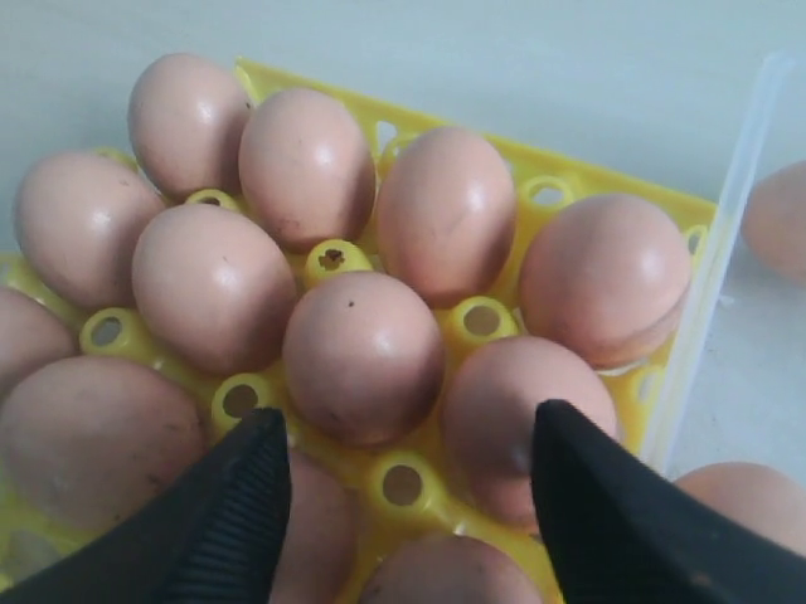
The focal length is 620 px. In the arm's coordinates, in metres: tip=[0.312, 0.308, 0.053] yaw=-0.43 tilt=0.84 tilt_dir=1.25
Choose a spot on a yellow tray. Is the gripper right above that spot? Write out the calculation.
Yellow tray: pixel (558, 179)
Going straight down, the gripper lands at: (418, 474)
Error right in the image ≈ 0.042 m
Error up in the image ≈ 0.088 m
Image right, in the arm's axes = (cos(yaw), sin(yaw)) = (cos(-0.43), sin(-0.43)) = (0.909, -0.417)
Image up, in the arm's axes = (-sin(yaw), cos(yaw)) = (0.417, 0.909)
Move = error right × image right + error up × image up = 0.042 × (0.909, -0.417) + 0.088 × (0.417, 0.909) = (0.075, 0.062) m
Goal = tip + move = (0.312, 0.308) + (0.075, 0.062) = (0.387, 0.370) m
Length of the move = √(0.075² + 0.062²) = 0.097 m
Lined up (within 0.02 m)? 0.097 ≥ 0.02, so no
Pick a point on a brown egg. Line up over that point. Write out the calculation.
Brown egg: pixel (606, 269)
Going straight down, the gripper lands at: (418, 474)
Error right in the image ≈ 0.046 m
Error up in the image ≈ 0.043 m
Image right, in the arm's axes = (cos(yaw), sin(yaw)) = (cos(-0.43), sin(-0.43)) = (0.909, -0.417)
Image up, in the arm's axes = (-sin(yaw), cos(yaw)) = (0.417, 0.909)
Move = error right × image right + error up × image up = 0.046 × (0.909, -0.417) + 0.043 × (0.417, 0.909) = (0.060, 0.020) m
Goal = tip + move = (0.312, 0.308) + (0.060, 0.020) = (0.372, 0.328) m
Length of the move = √(0.060² + 0.020²) = 0.063 m
Already lined up (within 0.02 m)? 0.063 ≥ 0.02, so no
